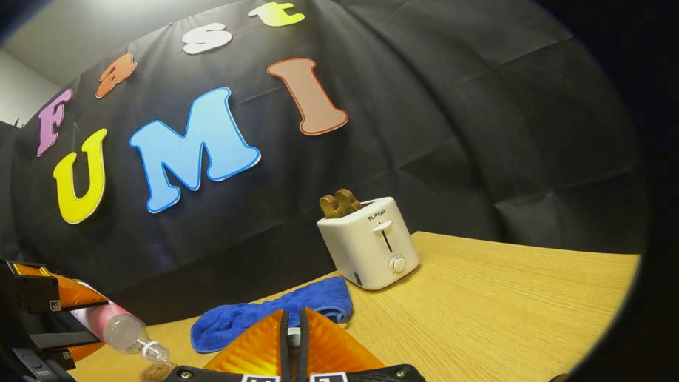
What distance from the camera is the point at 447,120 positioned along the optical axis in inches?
24.54

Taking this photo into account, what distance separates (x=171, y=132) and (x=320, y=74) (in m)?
0.538

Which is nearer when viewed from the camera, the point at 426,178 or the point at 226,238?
the point at 226,238

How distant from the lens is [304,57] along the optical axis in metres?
0.737

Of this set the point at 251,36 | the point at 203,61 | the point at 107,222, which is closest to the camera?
the point at 107,222

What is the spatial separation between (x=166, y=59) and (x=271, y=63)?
441 mm

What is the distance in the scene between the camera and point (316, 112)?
69.0 cm

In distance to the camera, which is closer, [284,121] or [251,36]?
[284,121]

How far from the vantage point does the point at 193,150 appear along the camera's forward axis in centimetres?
55.6

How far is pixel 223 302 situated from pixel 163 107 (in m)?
0.719

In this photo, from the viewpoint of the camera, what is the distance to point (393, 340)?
22.5 cm

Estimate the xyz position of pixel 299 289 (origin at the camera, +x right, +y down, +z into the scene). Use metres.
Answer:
(-0.078, 0.236, 0.450)

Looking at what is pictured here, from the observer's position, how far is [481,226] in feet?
1.975

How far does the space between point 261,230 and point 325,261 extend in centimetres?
19.6

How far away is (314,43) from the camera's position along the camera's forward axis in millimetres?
768

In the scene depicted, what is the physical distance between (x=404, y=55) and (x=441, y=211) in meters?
0.582

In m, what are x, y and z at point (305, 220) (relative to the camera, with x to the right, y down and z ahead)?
(-0.090, 0.087, 0.610)

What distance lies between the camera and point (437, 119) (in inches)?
25.29

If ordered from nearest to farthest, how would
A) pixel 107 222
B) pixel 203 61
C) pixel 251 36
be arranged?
pixel 107 222, pixel 203 61, pixel 251 36

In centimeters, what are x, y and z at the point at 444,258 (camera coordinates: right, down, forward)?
(21.0, 14.0, 40.7)

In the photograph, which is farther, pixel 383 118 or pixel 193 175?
pixel 383 118

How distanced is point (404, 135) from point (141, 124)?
840mm

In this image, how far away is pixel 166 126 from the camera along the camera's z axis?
0.549 metres
